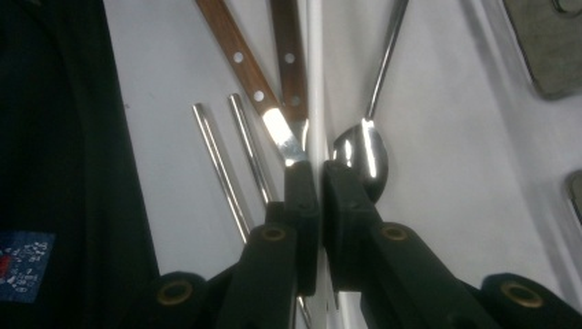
Please tell me the depth of pixel 121,25 as seen from the camera.
(A) 19.5 centimetres
(B) 73.9 centimetres
(C) 37.9 centimetres
A
In this image, is pixel 169,226 over 30 centimetres away from the camera?
(A) No
(B) Yes
A
Work out how far pixel 257,110 is from the camera's viewpoint.
(A) 28.8 centimetres
(B) 17.5 centimetres
B
Is pixel 28,183 nearer to the camera than pixel 530,66, or the other way round?
(A) pixel 28,183
(B) pixel 530,66
B
Tell me the distance from the camera to pixel 287,71.
(A) 17.7 centimetres
(B) 37.5 centimetres
(C) 79.6 centimetres
(D) 169.0 centimetres
A
